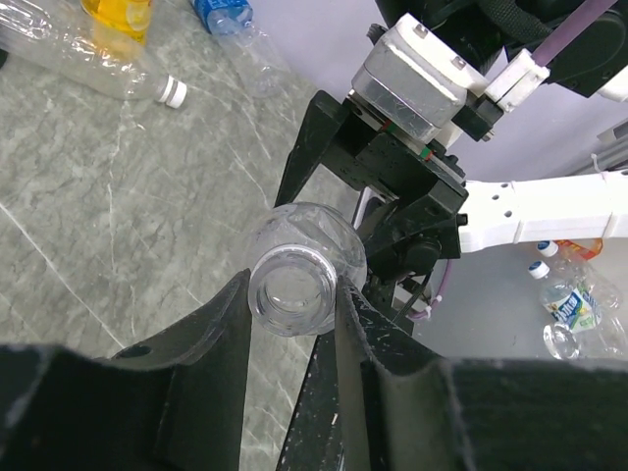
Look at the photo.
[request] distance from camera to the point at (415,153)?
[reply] 206mm from the camera.
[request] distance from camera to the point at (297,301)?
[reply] 144mm from the camera.
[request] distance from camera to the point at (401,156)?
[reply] 212mm from the camera.
